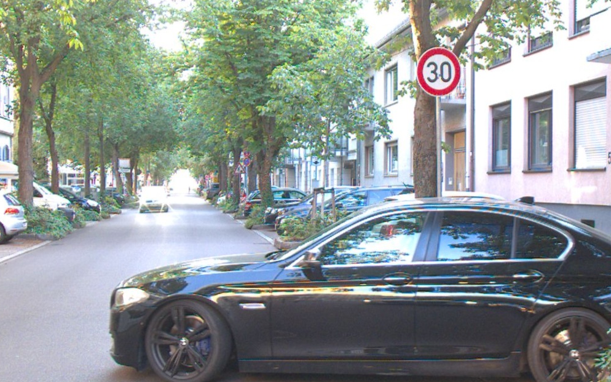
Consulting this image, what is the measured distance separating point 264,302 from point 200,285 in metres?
0.52

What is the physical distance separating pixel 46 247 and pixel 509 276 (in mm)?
22103

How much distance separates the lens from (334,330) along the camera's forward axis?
25.1 ft

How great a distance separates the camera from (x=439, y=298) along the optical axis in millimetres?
7436

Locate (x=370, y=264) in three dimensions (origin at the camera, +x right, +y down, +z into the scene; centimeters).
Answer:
(50, 53, 760)

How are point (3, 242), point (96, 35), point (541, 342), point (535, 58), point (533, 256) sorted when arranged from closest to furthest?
point (541, 342)
point (533, 256)
point (535, 58)
point (3, 242)
point (96, 35)

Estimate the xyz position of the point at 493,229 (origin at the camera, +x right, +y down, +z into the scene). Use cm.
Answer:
(147, 29, 773)

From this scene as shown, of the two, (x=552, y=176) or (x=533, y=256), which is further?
(x=552, y=176)

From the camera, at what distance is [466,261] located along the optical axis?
24.8ft

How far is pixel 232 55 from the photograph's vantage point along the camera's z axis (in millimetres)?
38809

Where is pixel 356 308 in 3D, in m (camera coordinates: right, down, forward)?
(0.38, 0.85, 7.55)

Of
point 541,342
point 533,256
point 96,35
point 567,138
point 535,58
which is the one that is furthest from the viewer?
point 96,35

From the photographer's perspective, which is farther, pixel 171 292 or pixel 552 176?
pixel 552 176

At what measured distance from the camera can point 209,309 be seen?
7.69m

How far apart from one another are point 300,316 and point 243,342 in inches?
19.2

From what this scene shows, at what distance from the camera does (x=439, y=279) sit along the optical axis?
7.51 metres

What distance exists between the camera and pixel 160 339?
307 inches

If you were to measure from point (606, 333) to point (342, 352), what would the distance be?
1976 mm

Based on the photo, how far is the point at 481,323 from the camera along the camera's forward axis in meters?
7.48

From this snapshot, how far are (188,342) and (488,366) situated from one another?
7.60ft

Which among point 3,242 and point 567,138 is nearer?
point 567,138

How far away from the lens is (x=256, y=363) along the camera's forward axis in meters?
7.74

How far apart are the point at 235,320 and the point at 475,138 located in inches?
966
